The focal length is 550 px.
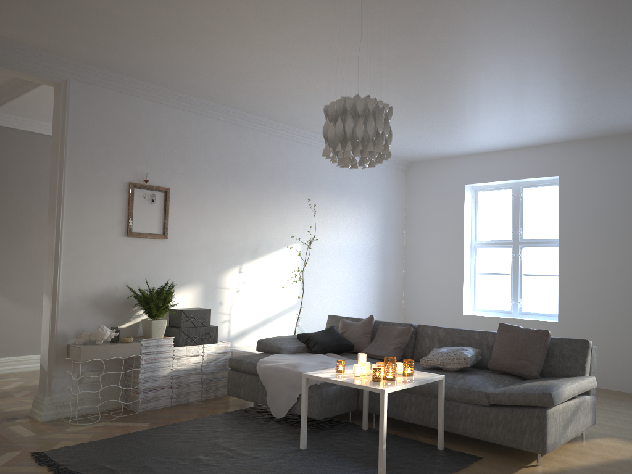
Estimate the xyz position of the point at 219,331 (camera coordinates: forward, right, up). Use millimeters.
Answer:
(5402, -953, -850)

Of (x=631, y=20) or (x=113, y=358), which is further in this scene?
(x=113, y=358)

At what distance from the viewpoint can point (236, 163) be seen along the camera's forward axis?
18.3 ft

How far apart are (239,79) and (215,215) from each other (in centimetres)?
139

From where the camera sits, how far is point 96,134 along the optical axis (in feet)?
14.8

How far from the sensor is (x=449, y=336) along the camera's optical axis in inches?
187

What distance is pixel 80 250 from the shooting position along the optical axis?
14.4 ft

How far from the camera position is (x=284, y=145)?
20.0 feet

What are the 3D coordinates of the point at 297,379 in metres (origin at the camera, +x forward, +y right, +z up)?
(4.18, -0.14, -1.02)

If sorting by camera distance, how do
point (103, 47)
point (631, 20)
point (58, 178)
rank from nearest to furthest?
point (631, 20)
point (103, 47)
point (58, 178)

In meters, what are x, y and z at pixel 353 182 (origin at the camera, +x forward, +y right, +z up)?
(7.00, 0.49, 0.81)

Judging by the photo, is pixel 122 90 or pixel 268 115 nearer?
pixel 122 90

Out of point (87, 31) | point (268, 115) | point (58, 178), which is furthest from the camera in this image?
point (268, 115)

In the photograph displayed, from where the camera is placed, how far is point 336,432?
4.06 m

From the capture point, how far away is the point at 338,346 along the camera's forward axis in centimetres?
497

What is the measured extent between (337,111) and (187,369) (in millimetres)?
3054

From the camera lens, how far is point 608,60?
13.1ft

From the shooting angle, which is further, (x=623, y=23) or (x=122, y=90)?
(x=122, y=90)

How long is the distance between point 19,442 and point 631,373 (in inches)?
226

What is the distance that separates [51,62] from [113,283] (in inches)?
70.8

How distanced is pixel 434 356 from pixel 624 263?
117 inches

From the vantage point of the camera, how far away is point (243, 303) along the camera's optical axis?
18.5ft

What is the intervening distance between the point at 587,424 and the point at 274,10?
3606 mm
